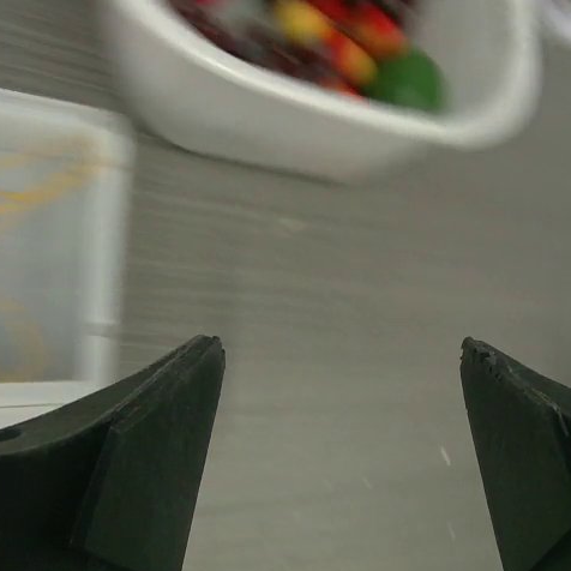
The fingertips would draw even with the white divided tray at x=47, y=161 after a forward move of 16cm.
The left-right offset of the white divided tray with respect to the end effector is 18cm left.
